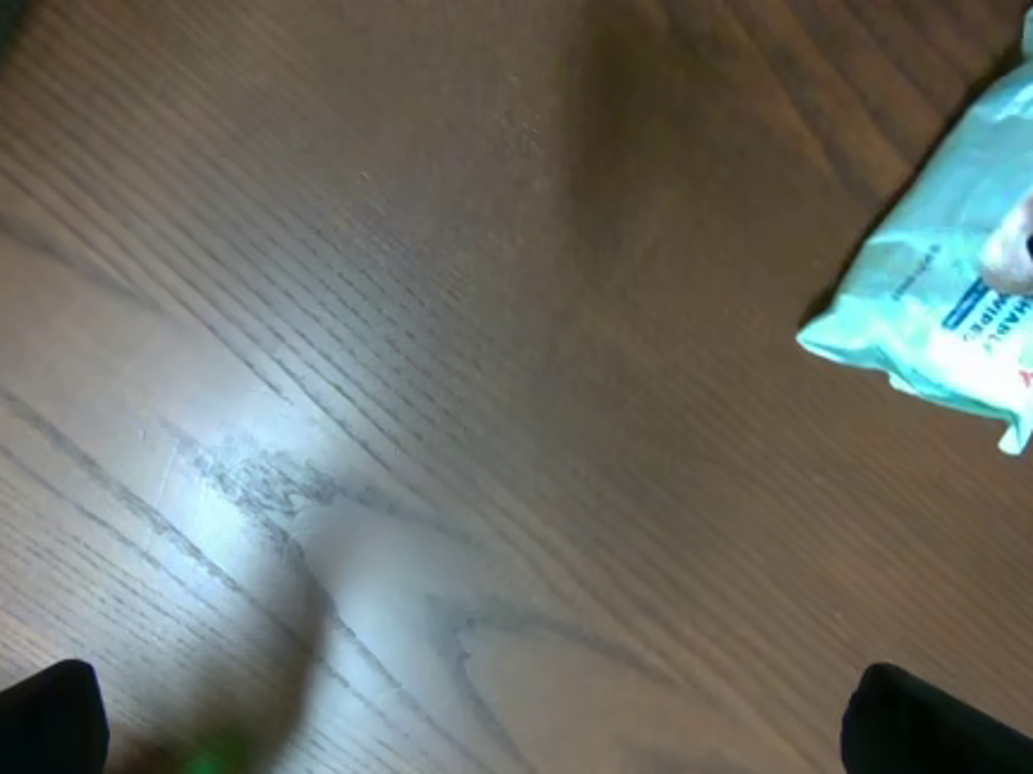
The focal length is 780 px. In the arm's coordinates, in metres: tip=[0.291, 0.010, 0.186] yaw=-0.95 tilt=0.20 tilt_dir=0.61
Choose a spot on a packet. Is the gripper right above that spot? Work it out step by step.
Packet: pixel (983, 252)
Spot straight below the gripper: (468, 389)
Gap right in the image ≈ 0.163 m
Gap up in the image ≈ 0.053 m
Image right, in the arm's axes = (cos(yaw), sin(yaw)) = (cos(-0.95), sin(-0.95)) = (0.582, -0.813)
Image up, in the arm's axes = (-sin(yaw), cos(yaw)) = (0.813, 0.582)
Move = gap right * image right + gap up * image up = 0.163 * (0.582, -0.813) + 0.053 * (0.813, 0.582) = (0.138, -0.102) m
Target = tip + move = (0.291, 0.010) + (0.138, -0.102) = (0.429, -0.092) m
Length of the move = sqrt(0.138^2 + (-0.102)^2) = 0.172 m
Lined up (within 0.02 m)? 0.172 >= 0.02, so no
